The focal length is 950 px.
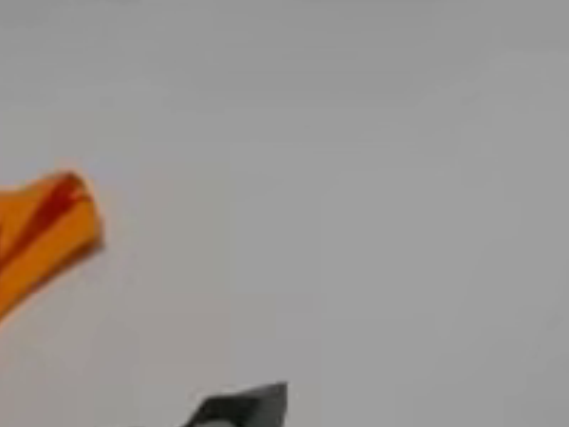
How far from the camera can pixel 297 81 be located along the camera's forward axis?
0.513m

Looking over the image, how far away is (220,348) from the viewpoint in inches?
13.40

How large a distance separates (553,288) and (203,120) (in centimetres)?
21.6

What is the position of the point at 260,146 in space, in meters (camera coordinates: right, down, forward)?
(-0.010, -0.032, 0.457)

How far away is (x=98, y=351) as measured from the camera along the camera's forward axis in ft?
1.145

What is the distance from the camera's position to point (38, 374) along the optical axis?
34.3cm

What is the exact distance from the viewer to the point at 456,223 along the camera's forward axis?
38.4 centimetres

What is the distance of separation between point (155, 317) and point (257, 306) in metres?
0.038

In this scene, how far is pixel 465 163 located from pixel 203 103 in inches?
5.97

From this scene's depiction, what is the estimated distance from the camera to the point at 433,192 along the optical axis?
0.406 metres

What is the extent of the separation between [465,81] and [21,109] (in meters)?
0.237

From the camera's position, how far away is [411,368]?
1.042ft

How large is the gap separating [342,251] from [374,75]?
0.159m

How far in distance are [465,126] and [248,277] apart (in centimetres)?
14.2

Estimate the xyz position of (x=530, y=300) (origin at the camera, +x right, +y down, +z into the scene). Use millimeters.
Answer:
(91, 32, 338)

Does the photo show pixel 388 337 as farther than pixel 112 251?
No

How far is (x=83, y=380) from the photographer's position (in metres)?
0.338

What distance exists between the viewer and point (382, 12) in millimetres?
580

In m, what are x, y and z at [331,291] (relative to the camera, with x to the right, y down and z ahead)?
(0.019, 0.029, 0.359)
